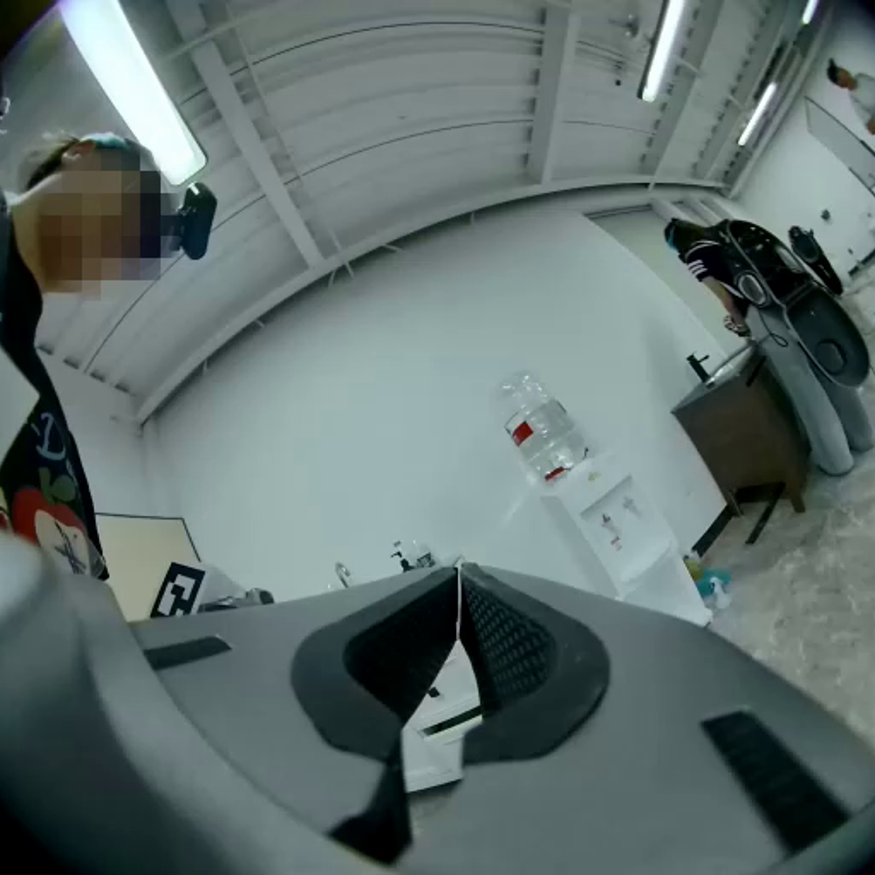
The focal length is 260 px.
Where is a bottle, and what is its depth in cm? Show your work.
Position in the image: (539, 426)
Edges: (513, 440), (563, 407)
Size in the image = √((563 − 513)² + (440 − 407)²) = 60 px
Physical size ≈ 23.7 cm
Depth = focal length × physical size ÷ size in the image = 260 × 23.7 ÷ 60 = 102.7 cm
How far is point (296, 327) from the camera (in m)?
1.477
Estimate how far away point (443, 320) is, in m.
1.425
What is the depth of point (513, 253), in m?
1.577
